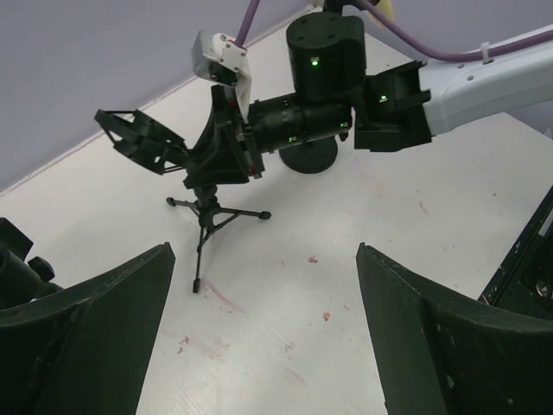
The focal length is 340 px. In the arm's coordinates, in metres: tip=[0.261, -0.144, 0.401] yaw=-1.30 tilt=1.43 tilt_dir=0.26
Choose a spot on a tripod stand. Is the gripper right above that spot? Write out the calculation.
Tripod stand: at (206, 207)
Where the gripper would land: (265, 368)
Gap right in the picture ≈ -0.089 m
Gap up in the picture ≈ 0.199 m
Picture right, in the arm's axes = (cos(yaw), sin(yaw)) = (cos(-1.30), sin(-1.30)) = (0.267, -0.964)
Picture up, in the arm's axes = (-sin(yaw), cos(yaw)) = (0.964, 0.267)
Move = gap right × picture right + gap up × picture up = -0.089 × (0.267, -0.964) + 0.199 × (0.964, 0.267) = (0.168, 0.139) m
New position = tip + move = (0.261, -0.144) + (0.168, 0.139) = (0.429, -0.005) m
Distance to move = √(0.168² + 0.139²) = 0.218 m
Lined up (within 0.02 m)? 0.218 ≥ 0.02, so no
